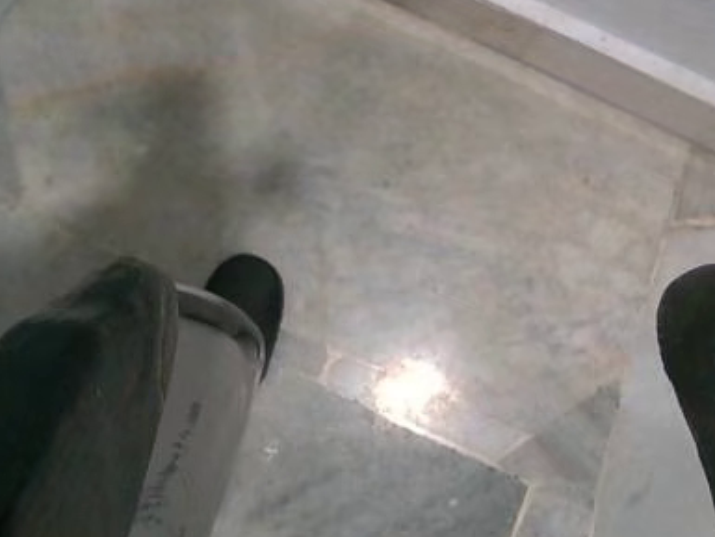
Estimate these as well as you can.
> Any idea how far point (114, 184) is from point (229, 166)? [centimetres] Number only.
9.8
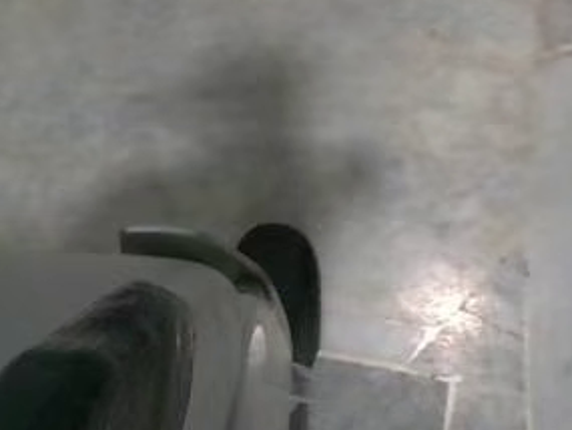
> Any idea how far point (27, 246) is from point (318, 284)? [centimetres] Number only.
22.2
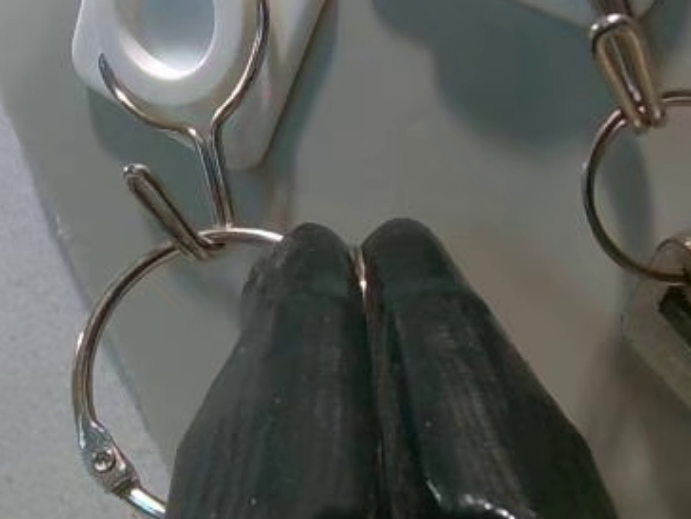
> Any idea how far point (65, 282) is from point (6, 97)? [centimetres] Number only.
3.7
